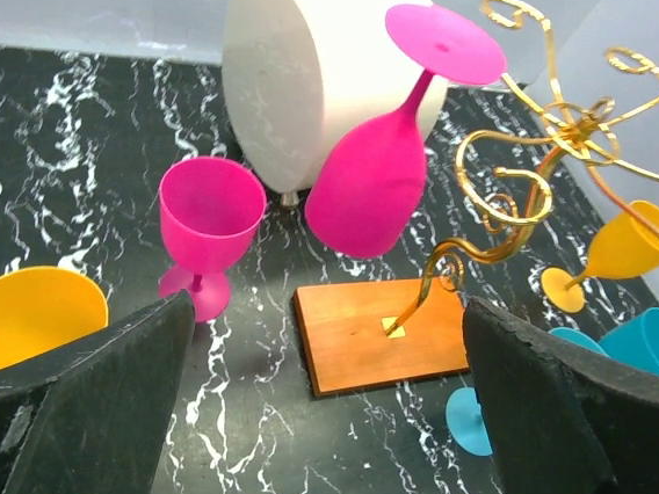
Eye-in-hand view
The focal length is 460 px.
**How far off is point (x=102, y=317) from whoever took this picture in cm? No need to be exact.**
30 cm

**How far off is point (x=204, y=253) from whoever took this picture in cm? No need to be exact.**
36 cm

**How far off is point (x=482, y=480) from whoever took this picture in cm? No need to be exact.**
48 cm

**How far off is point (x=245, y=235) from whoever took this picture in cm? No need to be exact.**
36 cm

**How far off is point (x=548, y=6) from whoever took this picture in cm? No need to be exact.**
83 cm

